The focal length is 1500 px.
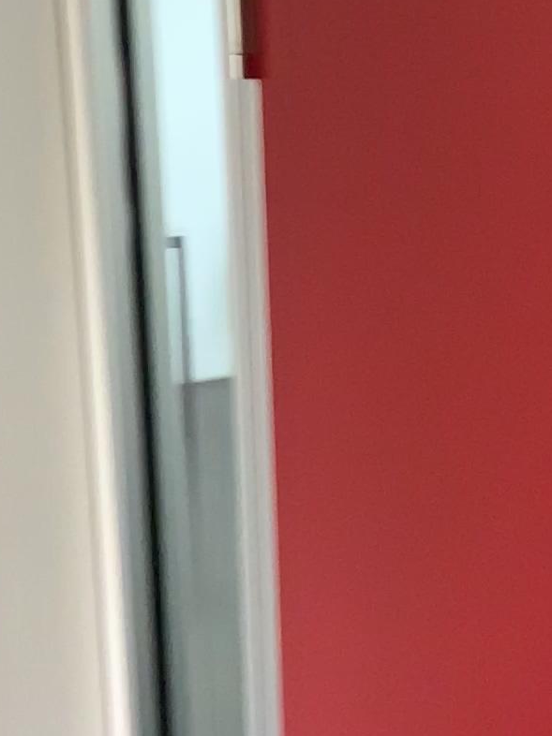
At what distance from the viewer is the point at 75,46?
1.98 metres

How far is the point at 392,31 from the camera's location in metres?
1.21

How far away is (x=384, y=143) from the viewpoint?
1.25m

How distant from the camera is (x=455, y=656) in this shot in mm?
1298

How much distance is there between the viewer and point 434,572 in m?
1.31

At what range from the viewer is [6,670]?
85.6 inches

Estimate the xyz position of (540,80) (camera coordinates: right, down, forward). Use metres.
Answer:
(0.18, -0.20, 1.04)

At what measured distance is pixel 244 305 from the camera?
1.87 m

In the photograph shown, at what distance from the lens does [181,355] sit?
2060 millimetres

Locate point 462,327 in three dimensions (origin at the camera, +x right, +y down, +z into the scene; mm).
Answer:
(147, -32, 1178)

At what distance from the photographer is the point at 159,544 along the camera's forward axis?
2.14 metres
